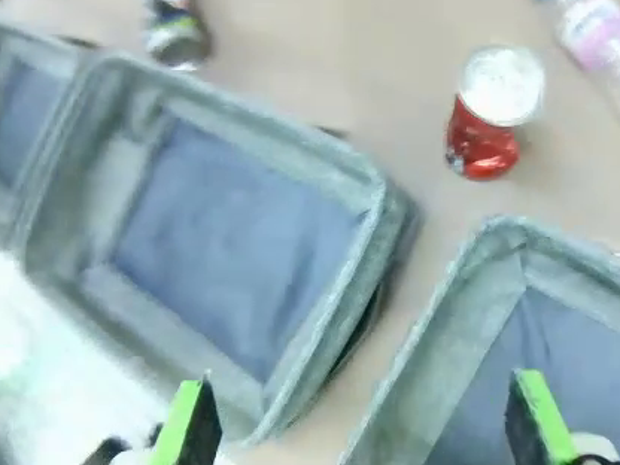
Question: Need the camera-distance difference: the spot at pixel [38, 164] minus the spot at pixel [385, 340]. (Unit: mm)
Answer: It's 82 millimetres farther away.

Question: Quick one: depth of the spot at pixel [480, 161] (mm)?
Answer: 375 millimetres or so.

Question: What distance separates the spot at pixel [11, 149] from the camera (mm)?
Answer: 614 millimetres.

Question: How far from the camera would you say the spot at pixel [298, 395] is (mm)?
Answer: 349 millimetres, roughly.

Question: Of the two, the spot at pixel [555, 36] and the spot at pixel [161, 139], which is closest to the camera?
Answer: The spot at pixel [555, 36] is nearer the lens.

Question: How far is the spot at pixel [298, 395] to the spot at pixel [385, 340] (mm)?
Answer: Just about 88 millimetres.

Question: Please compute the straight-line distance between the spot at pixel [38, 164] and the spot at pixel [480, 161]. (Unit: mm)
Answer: Around 405 millimetres, point to point.

